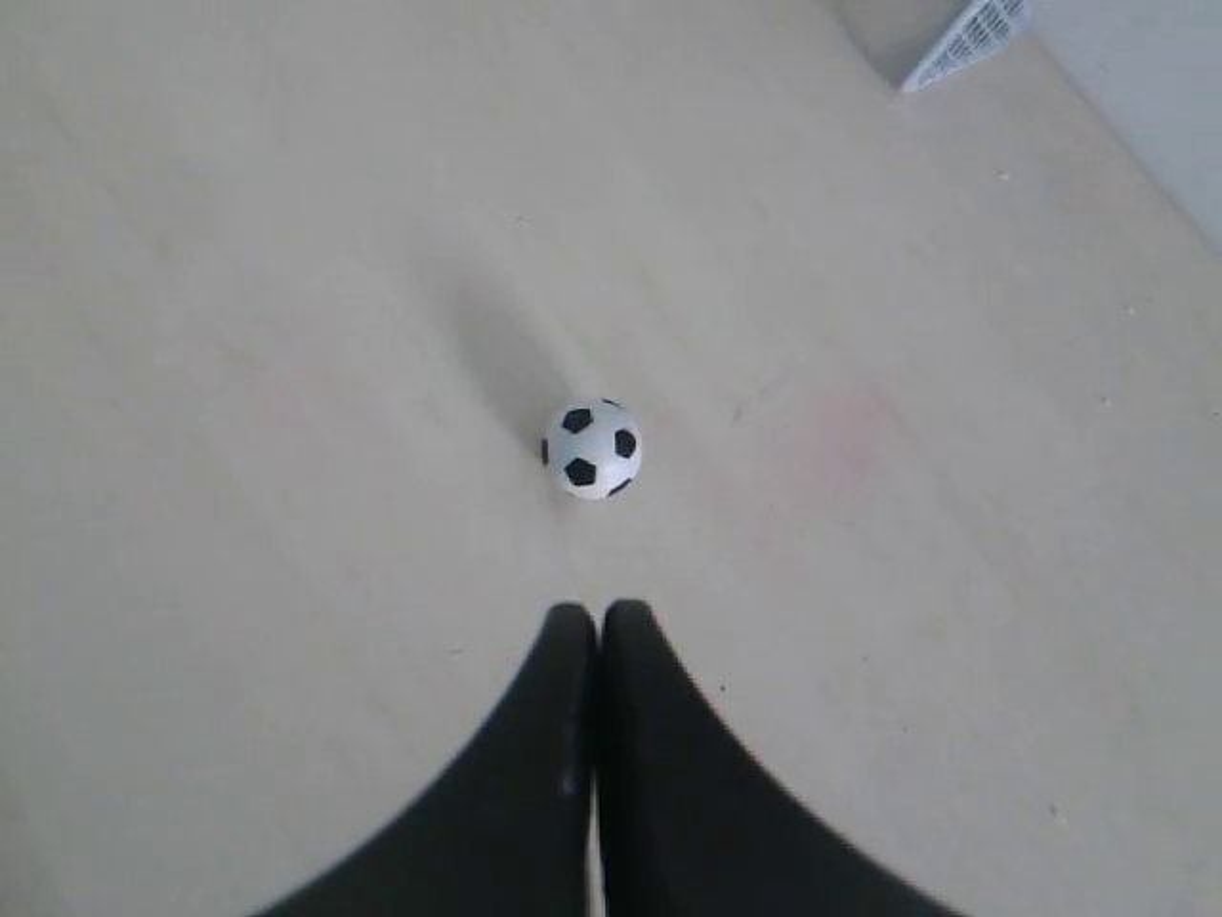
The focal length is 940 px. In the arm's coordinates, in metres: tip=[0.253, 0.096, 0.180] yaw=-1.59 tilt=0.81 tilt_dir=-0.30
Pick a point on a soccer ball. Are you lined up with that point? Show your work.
Soccer ball: at (592, 444)
Spot straight below the gripper: (410, 766)
Gap right in the image ≈ 0.046 m
Gap up in the image ≈ 0.100 m
Image right, in the arm's axes = (cos(yaw), sin(yaw)) = (cos(-1.59), sin(-1.59)) = (-0.019, -1.000)
Image up, in the arm's axes = (-sin(yaw), cos(yaw)) = (1.000, -0.019)
Move = gap right * image right + gap up * image up = 0.046 * (-0.019, -1.000) + 0.100 * (1.000, -0.019) = (0.099, -0.048) m
Target = tip + move = (0.253, 0.096) + (0.099, -0.048) = (0.352, 0.048) m
Distance to move = sqrt(0.099^2 + (-0.048)^2) = 0.110 m
Lined up (within 0.02 m)? 0.110 >= 0.02, so no
